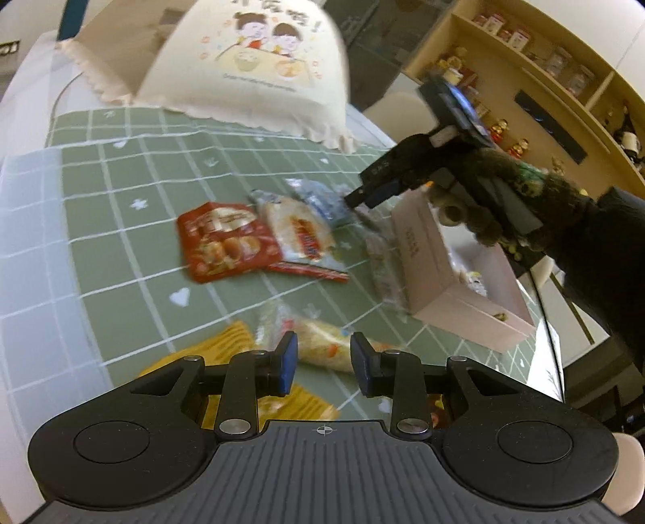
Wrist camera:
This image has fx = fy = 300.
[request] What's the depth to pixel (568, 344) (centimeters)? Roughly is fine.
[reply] 102
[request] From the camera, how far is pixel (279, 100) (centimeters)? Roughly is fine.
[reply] 41
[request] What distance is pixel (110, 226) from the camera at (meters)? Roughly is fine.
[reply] 0.19
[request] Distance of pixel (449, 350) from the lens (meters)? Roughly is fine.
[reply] 0.31
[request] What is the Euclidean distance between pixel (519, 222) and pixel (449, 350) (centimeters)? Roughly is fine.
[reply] 16
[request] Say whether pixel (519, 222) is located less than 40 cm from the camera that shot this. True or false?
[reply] True.
